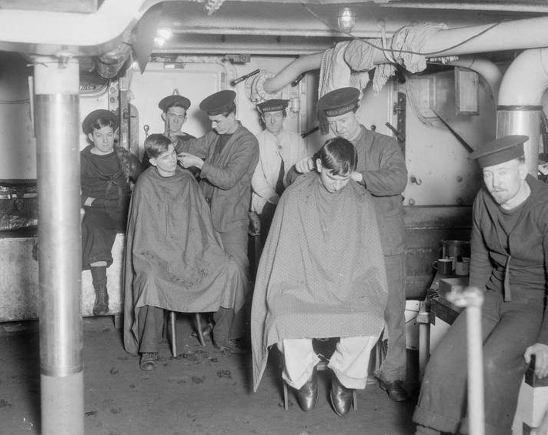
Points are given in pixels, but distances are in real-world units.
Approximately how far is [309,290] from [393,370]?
0.75 metres

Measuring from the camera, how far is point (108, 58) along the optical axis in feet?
10.5

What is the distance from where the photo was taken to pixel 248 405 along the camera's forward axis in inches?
147

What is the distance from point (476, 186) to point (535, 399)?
423 centimetres

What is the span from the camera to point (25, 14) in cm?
257

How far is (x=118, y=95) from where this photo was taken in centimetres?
581

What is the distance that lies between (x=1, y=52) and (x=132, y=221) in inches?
82.8

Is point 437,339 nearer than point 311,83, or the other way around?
point 437,339

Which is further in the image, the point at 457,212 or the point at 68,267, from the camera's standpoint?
the point at 457,212

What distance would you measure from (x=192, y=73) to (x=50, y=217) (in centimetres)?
343

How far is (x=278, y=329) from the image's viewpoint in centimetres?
342

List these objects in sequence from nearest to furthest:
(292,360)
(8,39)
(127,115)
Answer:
(8,39), (292,360), (127,115)

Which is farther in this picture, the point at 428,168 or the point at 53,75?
the point at 428,168

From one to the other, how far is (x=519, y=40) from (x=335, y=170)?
1.29 metres

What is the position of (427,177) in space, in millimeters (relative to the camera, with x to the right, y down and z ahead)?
(1502, -392, 6654)

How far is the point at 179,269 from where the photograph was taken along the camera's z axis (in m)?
4.48

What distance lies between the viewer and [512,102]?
3.80 meters

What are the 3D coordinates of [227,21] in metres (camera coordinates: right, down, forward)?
(-0.32, -1.34, 4.64)

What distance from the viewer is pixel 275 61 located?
624 centimetres

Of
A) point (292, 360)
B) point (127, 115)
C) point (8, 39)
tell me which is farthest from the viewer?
point (127, 115)

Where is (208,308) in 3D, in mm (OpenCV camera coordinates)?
(-425, 593, 4460)

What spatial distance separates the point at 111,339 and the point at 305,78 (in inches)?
114

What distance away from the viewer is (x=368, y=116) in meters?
6.42
